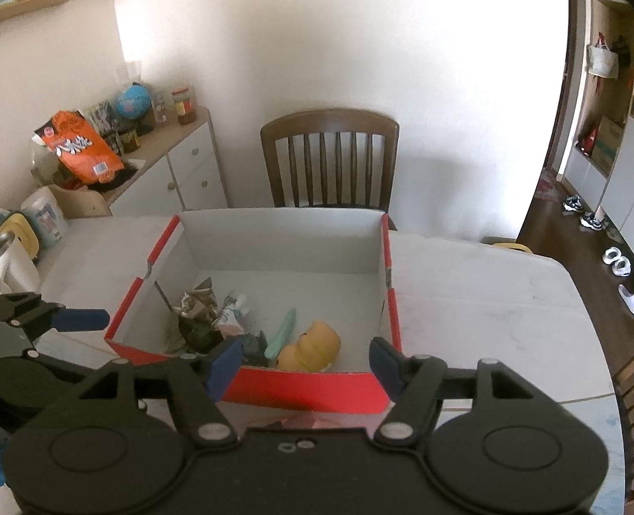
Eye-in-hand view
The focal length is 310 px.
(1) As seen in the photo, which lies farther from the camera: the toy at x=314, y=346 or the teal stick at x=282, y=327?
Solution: The teal stick
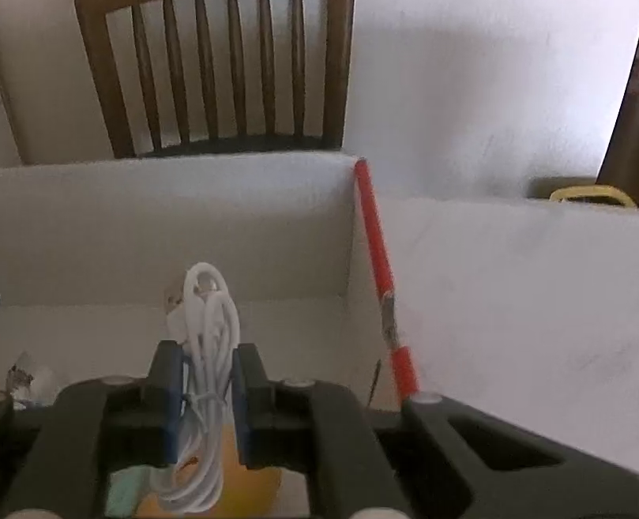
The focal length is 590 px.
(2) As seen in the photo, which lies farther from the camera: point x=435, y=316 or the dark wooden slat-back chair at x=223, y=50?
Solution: The dark wooden slat-back chair at x=223, y=50
